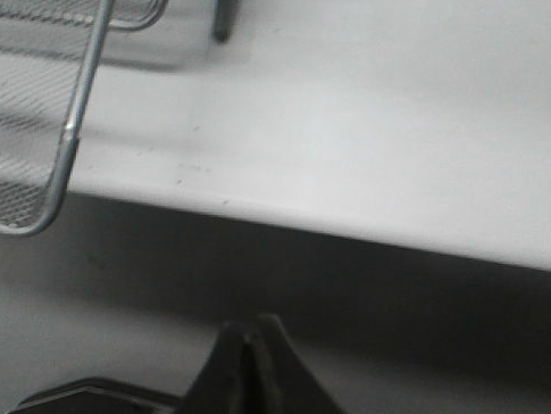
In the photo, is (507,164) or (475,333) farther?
(475,333)

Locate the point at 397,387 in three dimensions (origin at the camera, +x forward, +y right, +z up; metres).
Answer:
(1.016, 0.216, -0.322)

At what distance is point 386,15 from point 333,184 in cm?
11.8

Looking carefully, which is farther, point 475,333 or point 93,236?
point 93,236

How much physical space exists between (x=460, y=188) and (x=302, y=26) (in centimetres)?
14.3

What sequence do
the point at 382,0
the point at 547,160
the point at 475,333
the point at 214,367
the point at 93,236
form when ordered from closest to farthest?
the point at 214,367, the point at 547,160, the point at 382,0, the point at 475,333, the point at 93,236

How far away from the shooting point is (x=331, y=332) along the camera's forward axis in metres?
1.05

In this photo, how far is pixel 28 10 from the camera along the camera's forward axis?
1.119ft

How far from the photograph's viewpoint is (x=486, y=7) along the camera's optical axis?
1.184 ft

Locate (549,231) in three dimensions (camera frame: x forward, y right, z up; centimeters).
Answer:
(32.0, 15.1, -1.4)

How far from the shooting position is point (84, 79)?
22.5 cm

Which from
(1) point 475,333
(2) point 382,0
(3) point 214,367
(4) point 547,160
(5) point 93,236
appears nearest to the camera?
(3) point 214,367

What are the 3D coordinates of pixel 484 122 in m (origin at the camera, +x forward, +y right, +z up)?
(0.340, 0.123, 0.050)

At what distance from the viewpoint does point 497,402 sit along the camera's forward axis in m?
0.99

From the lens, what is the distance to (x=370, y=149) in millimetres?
341

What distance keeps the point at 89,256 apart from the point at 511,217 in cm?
96.5

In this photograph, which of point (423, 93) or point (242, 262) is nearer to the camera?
point (423, 93)

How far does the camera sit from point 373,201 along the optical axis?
1.091 feet

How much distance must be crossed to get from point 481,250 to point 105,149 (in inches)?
9.24

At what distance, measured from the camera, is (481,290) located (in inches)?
40.95

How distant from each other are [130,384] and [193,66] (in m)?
0.84

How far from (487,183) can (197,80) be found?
189mm

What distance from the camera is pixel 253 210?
1.108 feet
